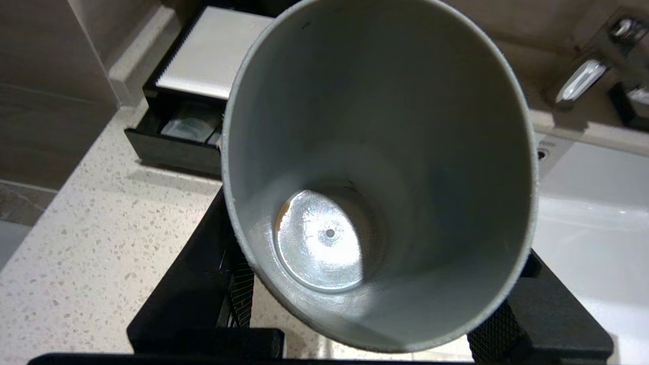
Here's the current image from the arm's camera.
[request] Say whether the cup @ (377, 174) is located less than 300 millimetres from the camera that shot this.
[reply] yep
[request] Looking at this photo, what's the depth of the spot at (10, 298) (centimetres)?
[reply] 26.0 centimetres
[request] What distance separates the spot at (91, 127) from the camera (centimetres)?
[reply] 41.7 centimetres
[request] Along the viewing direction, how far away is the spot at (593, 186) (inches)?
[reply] 20.9 inches
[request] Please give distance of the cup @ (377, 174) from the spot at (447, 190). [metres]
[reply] 0.034 metres
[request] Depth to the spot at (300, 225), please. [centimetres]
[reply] 12.8 centimetres
